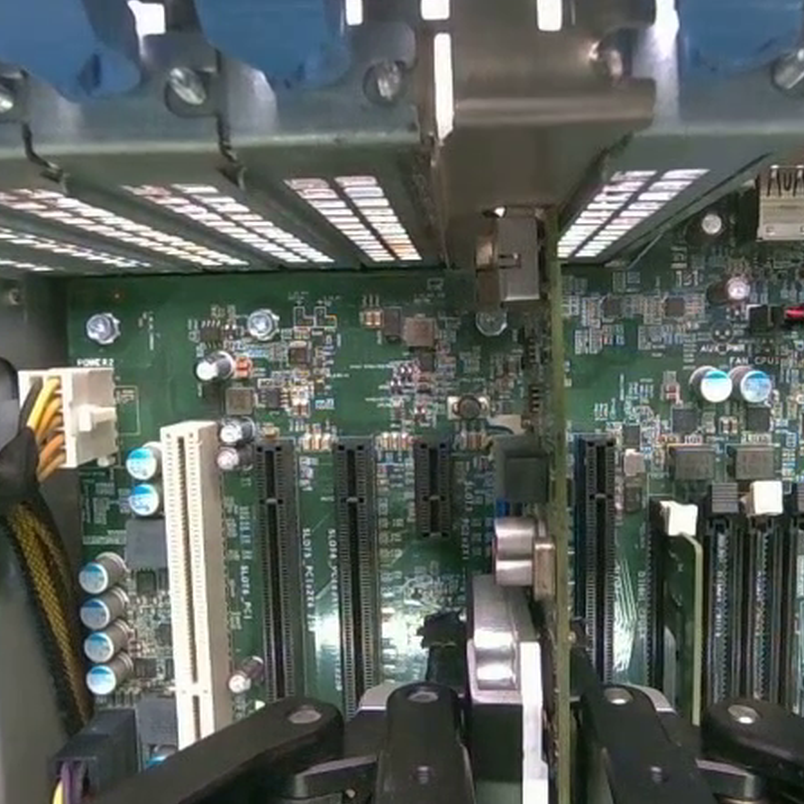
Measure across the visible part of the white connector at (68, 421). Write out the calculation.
Real size ≈ 2.3 cm
Endpoints: (65, 367), (72, 468)
Size in the image = √((72 − 65)² + (468 − 367)²) = 101 px
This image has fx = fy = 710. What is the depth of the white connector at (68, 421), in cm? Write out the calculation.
Distance = focal length × real size ÷ size in the image = 710 × 2.3 ÷ 101 = 16.2 cm
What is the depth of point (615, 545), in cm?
18.6
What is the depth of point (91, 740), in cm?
18.0
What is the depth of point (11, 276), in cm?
16.8
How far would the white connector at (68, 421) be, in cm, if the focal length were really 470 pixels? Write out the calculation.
Distance = focal length × real size ÷ size in the image = 470 × 2.3 ÷ 101 = 10.7 cm
